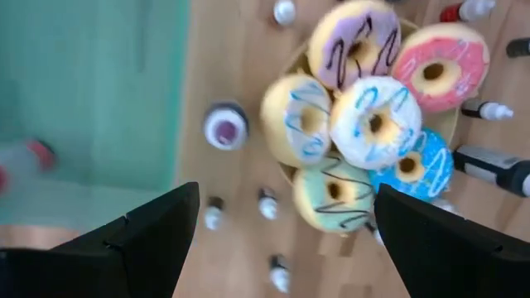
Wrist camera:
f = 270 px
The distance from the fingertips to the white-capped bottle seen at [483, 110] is 28.0 cm.
